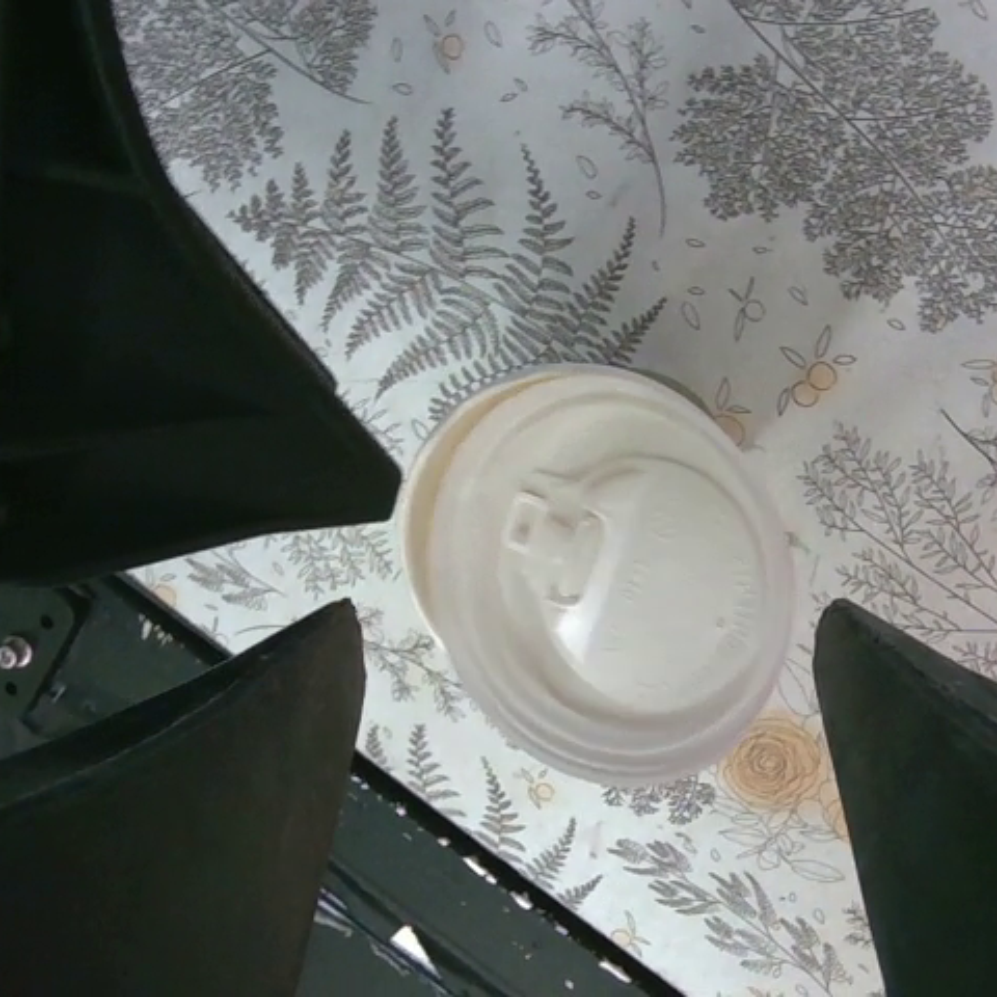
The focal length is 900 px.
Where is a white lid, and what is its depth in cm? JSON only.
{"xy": [605, 566], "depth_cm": 20.4}
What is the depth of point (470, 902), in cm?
38.0
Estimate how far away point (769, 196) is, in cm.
28.9
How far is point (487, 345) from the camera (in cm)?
31.8
